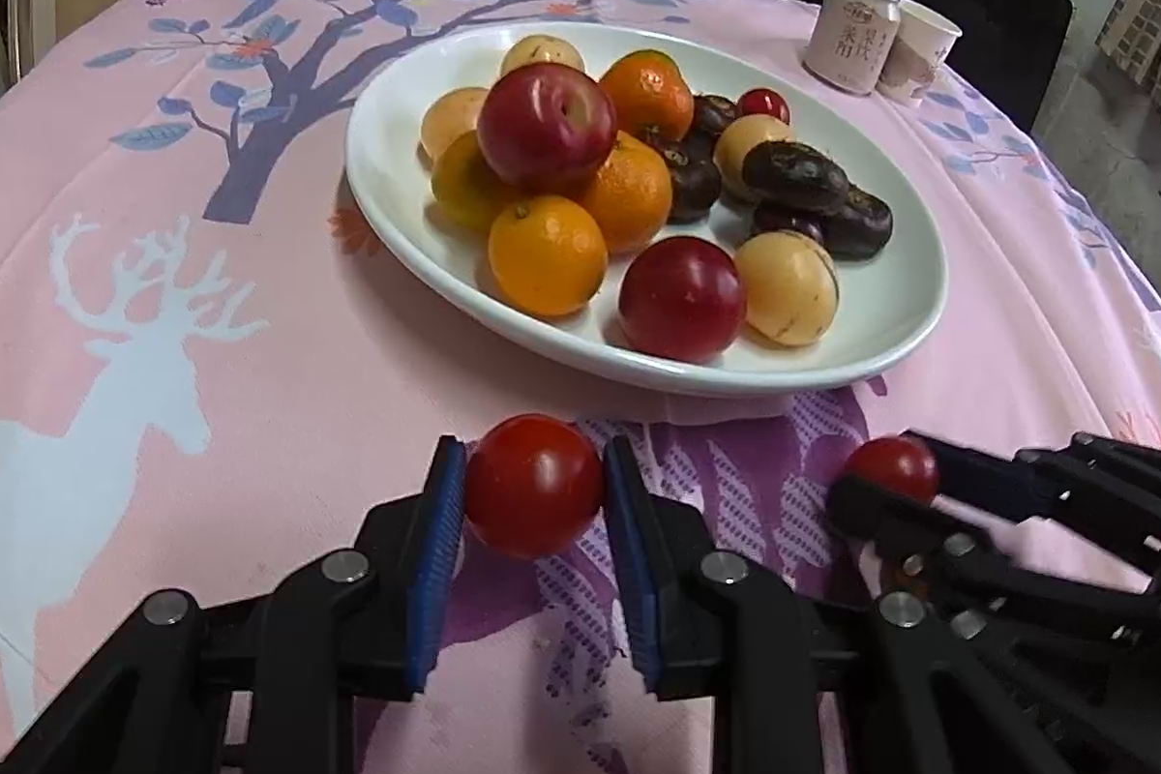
Splitting the photo down the middle, which half would be wrong to throw away if the part of the white plate near (891, 298) is needed, left or right?
right
Dragging both straight at the camera, does the orange near (548, 254) reach it after the red cherry tomato near (531, 477)?
yes
With depth measured from the camera, does `depth(the yellow fruit near (467, 189)) > depth(the red cherry tomato near (531, 477))` hold?
yes
